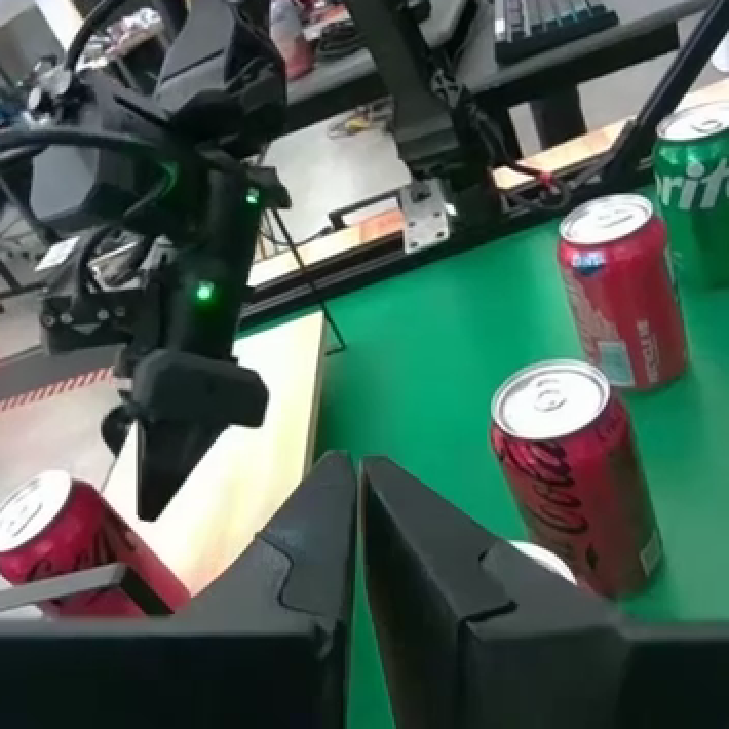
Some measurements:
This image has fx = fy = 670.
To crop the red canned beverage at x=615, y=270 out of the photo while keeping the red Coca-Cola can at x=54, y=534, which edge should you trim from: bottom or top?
top

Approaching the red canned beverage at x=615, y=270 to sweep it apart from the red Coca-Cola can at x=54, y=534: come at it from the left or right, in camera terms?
left

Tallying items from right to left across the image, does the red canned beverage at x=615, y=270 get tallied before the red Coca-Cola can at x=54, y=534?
yes

